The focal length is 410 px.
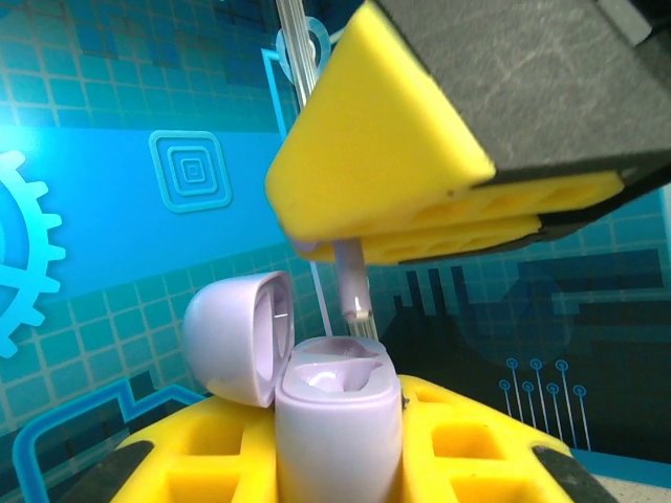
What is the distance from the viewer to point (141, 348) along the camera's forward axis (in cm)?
49.7

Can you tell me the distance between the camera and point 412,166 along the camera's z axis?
6.2 cm

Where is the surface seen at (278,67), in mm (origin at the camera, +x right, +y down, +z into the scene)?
(-105, -336, 745)

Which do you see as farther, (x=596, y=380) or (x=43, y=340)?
(x=596, y=380)

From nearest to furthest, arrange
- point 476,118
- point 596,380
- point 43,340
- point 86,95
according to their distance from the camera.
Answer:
point 476,118 < point 43,340 < point 86,95 < point 596,380

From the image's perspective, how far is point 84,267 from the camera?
1.509ft

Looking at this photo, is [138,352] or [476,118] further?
[138,352]

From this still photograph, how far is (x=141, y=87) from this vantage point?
539 millimetres

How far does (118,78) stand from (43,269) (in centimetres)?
26.0

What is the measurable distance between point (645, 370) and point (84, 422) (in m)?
0.71

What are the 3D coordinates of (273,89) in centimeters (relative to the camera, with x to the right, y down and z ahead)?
(-11.2, -29.0, 73.0)

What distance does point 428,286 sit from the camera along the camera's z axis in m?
0.73

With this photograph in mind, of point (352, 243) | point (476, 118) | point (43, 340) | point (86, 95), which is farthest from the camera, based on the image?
point (86, 95)

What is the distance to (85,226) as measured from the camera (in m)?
0.47

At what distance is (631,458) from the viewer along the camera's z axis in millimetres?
579

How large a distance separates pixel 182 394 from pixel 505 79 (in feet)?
1.85

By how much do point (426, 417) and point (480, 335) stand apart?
26.45 inches

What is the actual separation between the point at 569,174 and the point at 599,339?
63.7 cm

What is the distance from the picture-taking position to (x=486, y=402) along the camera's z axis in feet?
2.31

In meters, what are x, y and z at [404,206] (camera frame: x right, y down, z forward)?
(0.011, -0.007, 0.065)

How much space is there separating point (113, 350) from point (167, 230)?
6.47 inches

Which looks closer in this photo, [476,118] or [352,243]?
[476,118]

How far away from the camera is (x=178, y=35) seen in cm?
59.4
